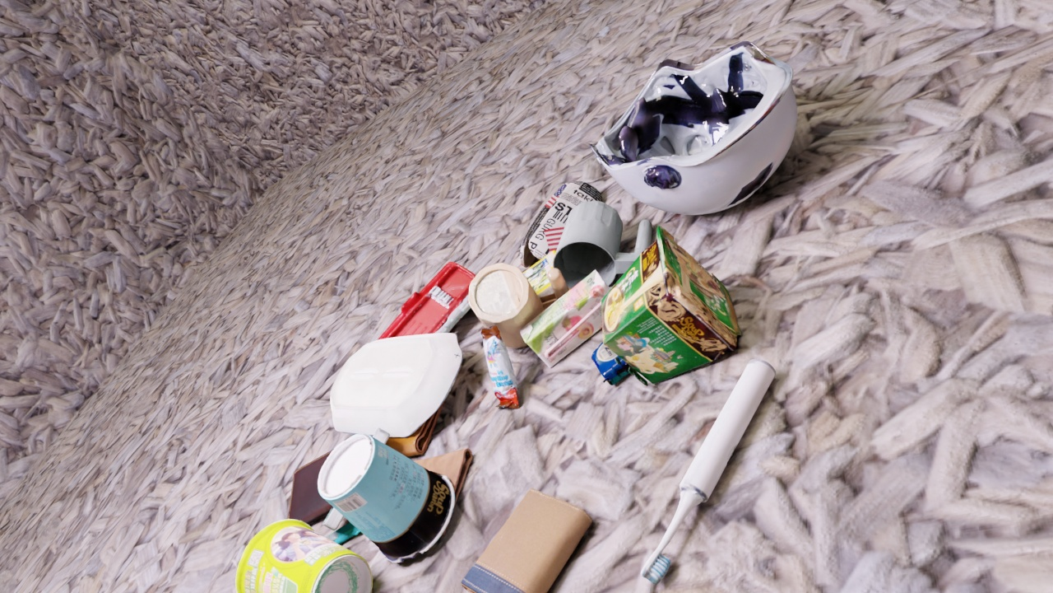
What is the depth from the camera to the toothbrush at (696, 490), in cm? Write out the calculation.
Edges: (764, 361), (638, 592)
Real size across the line of sight: about 22.5 cm
Size in pixels = sqrt((764 - 638)^2 + (592 - 361)^2) = 263 px
Focal length: about 750 px
Distance from the camera = focal length * real size / size in pixels = 750 * 22.5 / 263 = 64.2 cm
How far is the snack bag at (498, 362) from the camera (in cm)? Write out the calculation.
Edges: (489, 327), (510, 408)
Real size across the line of sight: about 10.2 cm
Size in pixels = sqrt((510 - 489)^2 + (408 - 327)^2) = 84 px
Distance from the camera = focal length * real size / size in pixels = 750 * 10.2 / 84 = 91.1 cm
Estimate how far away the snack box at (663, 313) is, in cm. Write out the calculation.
Edges: (633, 261), (730, 353)
Real size across the line of sight: about 13.9 cm
Size in pixels = sqrt((730 - 633)^2 + (353 - 261)^2) = 134 px
Distance from the camera = focal length * real size / size in pixels = 750 * 13.9 / 134 = 77.8 cm
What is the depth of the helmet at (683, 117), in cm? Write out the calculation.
Edges: (766, 54), (644, 204)
Real size across the line of sight: about 24.0 cm
Size in pixels = sqrt((766 - 644)^2 + (204 - 54)^2) = 193 px
Distance from the camera = focal length * real size / size in pixels = 750 * 24.0 / 193 = 93.3 cm
